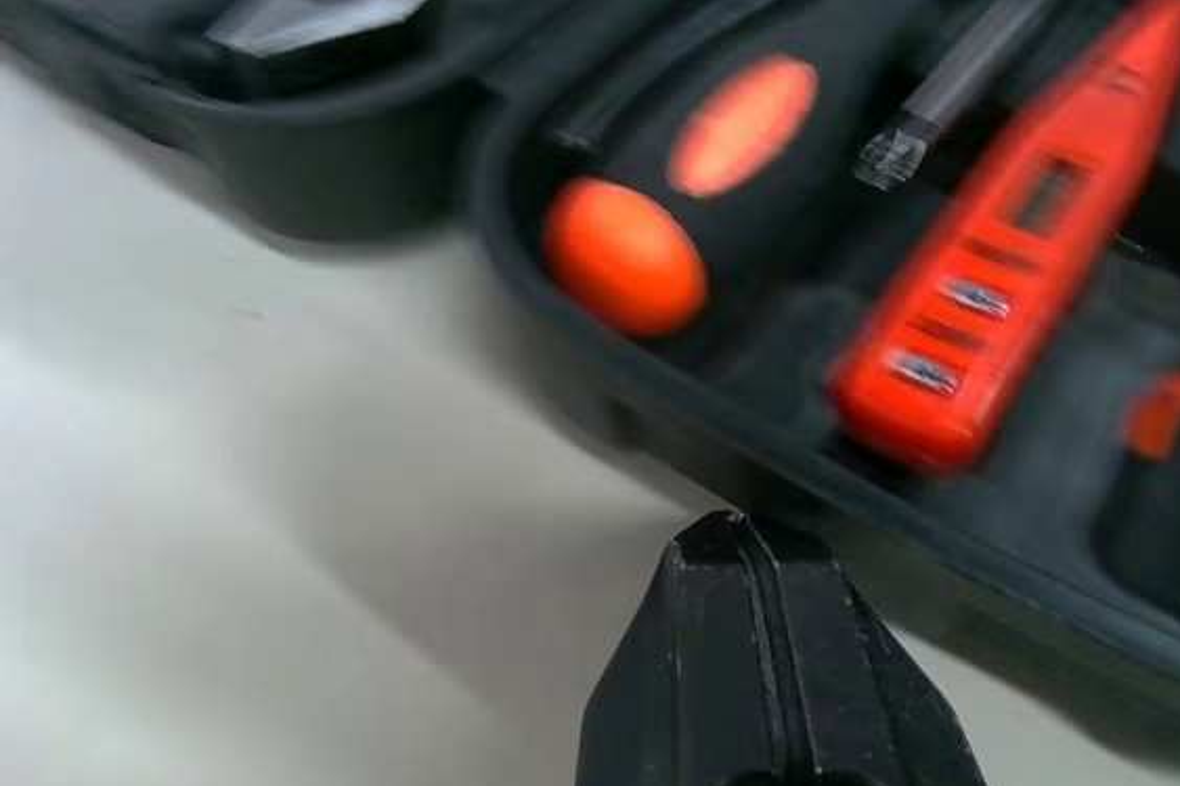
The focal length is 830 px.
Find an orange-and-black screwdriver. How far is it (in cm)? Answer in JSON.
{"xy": [925, 386], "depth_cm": 9.0}
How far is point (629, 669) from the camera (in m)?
0.069
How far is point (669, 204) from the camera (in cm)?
10.2
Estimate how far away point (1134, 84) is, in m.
0.117
